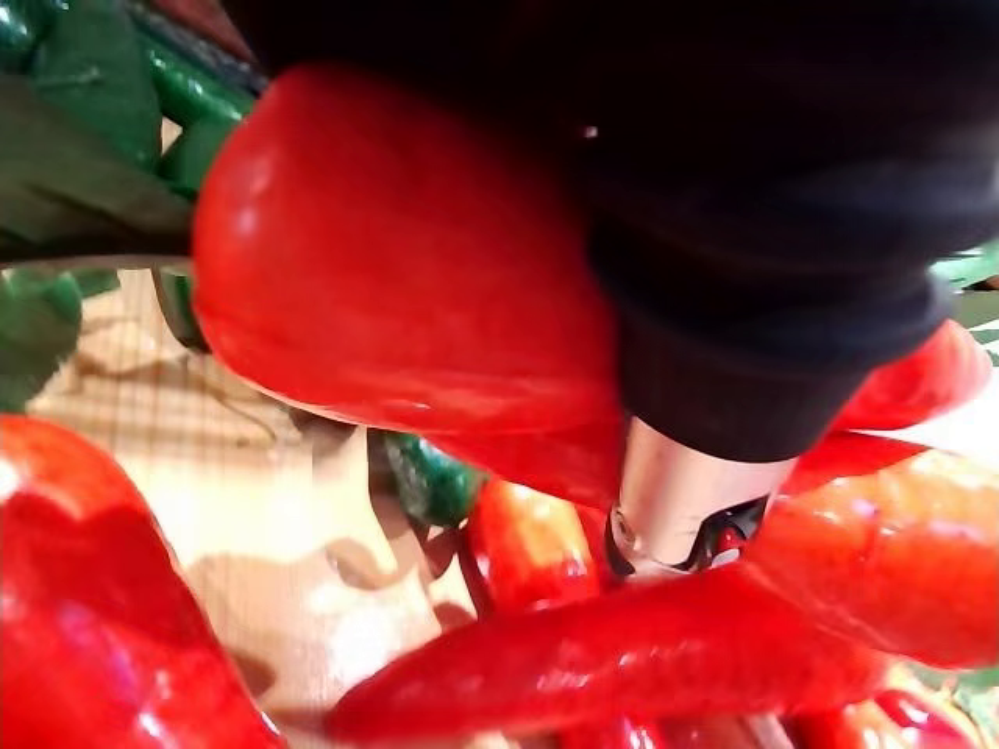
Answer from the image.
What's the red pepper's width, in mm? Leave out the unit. 65
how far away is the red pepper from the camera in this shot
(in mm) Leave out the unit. 68
